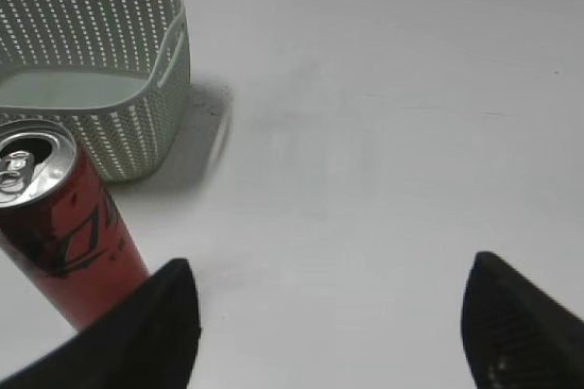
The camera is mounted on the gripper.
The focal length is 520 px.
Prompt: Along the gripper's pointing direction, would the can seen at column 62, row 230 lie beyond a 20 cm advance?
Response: No.

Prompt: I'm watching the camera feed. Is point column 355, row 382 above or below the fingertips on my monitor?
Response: Below.

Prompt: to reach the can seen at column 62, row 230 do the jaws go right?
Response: No.

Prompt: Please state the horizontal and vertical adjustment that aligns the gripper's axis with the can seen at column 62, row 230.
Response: 12.2 cm left; 4.2 cm down.

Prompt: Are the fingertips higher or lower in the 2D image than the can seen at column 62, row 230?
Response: Lower.

